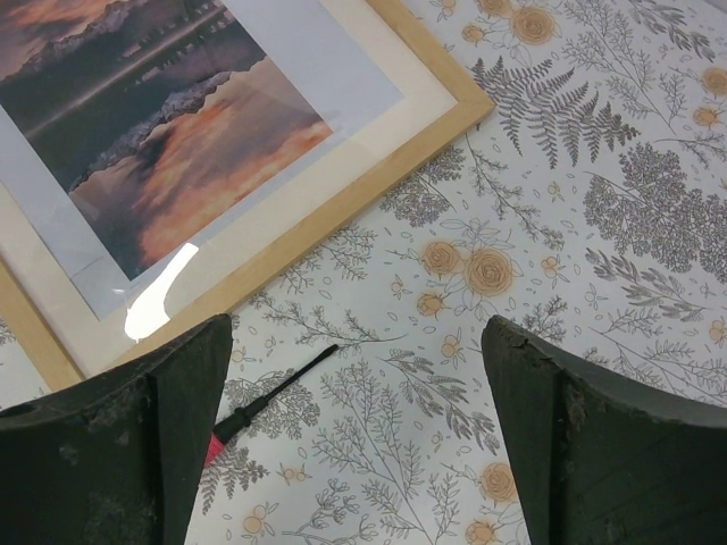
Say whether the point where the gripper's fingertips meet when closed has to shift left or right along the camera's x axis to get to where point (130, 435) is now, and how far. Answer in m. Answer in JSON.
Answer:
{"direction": "left", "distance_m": 0.042}

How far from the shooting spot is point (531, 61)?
0.40m

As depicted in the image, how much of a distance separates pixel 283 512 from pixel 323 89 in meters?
0.34

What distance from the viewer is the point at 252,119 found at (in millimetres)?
376

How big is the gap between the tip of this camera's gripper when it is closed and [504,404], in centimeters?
5.3

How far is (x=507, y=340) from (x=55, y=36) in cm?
45.2

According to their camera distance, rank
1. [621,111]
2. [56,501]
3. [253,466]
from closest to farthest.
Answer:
1. [56,501]
2. [253,466]
3. [621,111]

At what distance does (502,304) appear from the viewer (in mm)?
356

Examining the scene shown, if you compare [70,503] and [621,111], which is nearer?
[70,503]

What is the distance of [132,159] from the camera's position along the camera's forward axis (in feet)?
1.19

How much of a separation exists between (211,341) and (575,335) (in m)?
0.31

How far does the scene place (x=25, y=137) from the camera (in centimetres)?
36.2

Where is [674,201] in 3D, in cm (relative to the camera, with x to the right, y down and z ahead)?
(26.8, -6.2, 37.8)

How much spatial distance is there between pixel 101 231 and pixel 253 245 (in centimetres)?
12.4

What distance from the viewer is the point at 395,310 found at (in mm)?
353

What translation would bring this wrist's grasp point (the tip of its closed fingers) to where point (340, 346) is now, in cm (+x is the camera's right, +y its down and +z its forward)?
(-1.4, 3.9, 19.6)

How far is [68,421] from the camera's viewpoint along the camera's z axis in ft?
0.23

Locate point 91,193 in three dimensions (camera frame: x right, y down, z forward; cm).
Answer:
(-21.9, -6.5, 35.7)

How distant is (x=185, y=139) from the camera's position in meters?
0.37

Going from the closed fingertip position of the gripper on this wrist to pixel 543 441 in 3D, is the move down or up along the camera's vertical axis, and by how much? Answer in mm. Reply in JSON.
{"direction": "down", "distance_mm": 22}

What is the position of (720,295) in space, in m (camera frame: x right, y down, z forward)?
(0.297, 0.018, 0.364)

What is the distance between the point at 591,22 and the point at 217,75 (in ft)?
1.13

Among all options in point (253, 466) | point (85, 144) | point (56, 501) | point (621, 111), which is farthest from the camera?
point (621, 111)

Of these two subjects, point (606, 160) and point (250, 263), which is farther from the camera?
point (606, 160)

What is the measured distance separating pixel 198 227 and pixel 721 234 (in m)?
0.44

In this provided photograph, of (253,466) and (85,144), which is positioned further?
(85,144)

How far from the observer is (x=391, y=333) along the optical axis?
34.9cm
